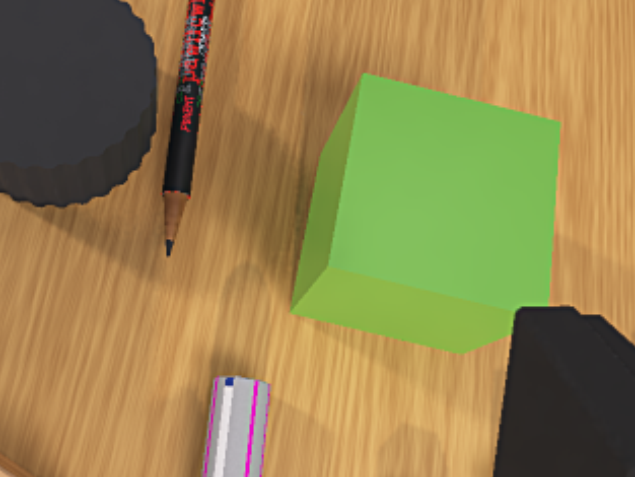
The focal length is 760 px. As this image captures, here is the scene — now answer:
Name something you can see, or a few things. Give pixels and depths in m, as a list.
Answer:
- pen [195,45]: 0.215 m
- battery [232,469]: 0.177 m
- cube [429,218]: 0.169 m
- cap [47,88]: 0.181 m

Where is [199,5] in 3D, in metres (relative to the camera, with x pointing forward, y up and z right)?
(0.219, 0.069, -0.035)

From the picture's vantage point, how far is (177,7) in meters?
0.227

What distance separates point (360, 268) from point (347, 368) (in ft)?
0.166

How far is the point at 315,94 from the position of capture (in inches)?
8.94

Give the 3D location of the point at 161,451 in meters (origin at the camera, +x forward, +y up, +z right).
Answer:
(0.188, -0.053, -0.039)

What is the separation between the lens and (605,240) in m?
0.232

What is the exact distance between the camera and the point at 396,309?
182 mm

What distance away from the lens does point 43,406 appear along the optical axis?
7.30 inches

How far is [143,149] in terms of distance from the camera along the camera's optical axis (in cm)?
20.5

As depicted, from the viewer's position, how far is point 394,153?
0.565 ft

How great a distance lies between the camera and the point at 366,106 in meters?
0.174
